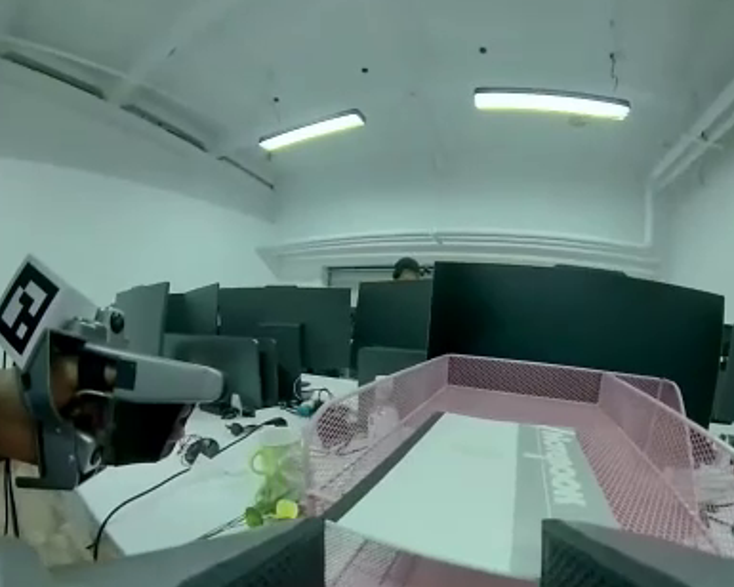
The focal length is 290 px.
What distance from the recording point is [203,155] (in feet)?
11.559

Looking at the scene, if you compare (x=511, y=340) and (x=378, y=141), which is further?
(x=378, y=141)

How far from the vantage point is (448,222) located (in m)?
3.273

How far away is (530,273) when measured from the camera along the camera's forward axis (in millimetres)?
425

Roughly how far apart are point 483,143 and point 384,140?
1.140m

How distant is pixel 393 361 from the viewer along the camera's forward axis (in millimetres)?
679

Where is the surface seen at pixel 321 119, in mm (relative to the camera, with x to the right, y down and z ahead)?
(-446, -1563, 2573)

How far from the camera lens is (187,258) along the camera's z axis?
3362 millimetres

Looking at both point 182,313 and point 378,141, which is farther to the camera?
point 378,141

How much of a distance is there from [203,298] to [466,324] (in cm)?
122.3

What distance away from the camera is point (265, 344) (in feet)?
3.039

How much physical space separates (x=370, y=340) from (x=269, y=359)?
14.11 inches

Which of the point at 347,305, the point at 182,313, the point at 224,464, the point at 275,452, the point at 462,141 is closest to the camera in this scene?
the point at 275,452

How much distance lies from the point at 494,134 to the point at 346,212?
2.018m

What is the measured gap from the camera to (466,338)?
45.5 centimetres

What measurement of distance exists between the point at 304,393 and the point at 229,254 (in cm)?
336.8

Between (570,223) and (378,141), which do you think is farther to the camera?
(378,141)

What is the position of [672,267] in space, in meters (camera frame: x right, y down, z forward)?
(3.138, -0.512, 2.078)

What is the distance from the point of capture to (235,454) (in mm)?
600

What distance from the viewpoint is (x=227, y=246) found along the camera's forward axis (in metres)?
3.897

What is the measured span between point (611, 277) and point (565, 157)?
10.617ft

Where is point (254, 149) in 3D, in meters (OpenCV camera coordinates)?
(-1.557, -1.988, 3.959)

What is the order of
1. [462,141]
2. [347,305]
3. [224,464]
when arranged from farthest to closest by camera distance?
[462,141] → [347,305] → [224,464]
